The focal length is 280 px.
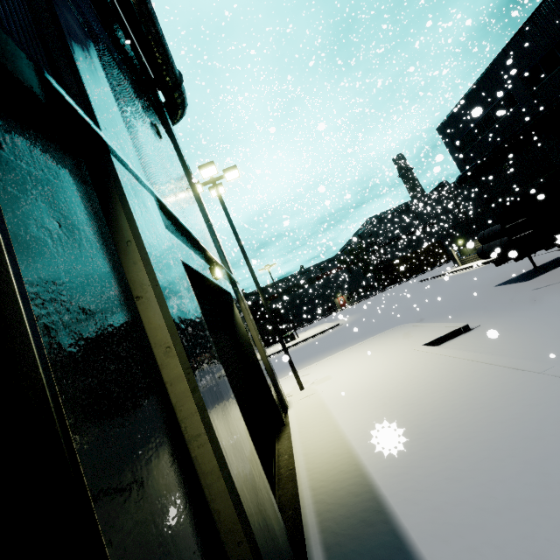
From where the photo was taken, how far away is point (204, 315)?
19.2 ft

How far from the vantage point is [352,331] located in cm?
2305

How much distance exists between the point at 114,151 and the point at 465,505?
536cm

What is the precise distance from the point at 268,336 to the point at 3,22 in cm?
4252

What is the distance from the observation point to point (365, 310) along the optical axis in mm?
35969

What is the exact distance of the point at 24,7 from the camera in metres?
2.55

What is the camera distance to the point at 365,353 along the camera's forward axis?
12.8 metres

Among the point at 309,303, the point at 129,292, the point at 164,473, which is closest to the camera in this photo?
the point at 164,473

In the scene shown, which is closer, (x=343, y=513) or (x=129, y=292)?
(x=129, y=292)

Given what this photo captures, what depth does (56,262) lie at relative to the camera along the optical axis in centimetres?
154

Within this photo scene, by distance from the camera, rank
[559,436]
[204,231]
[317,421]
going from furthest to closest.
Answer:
[204,231] → [317,421] → [559,436]

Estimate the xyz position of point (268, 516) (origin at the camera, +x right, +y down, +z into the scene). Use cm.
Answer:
(-11, 216, 256)

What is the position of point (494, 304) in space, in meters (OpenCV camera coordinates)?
(9.47, 1.10, 12.34)

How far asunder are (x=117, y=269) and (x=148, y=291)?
0.28m

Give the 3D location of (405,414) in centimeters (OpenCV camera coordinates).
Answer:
(267, 286, 596)

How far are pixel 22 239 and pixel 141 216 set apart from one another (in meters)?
1.31

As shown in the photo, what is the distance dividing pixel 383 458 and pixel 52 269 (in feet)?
18.1

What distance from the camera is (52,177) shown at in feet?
6.05

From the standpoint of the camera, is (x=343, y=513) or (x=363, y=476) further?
(x=363, y=476)

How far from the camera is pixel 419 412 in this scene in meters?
5.80

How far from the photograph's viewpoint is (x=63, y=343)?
1.34 metres

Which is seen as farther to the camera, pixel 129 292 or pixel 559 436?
pixel 559 436

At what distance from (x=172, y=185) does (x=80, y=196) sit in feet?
16.6
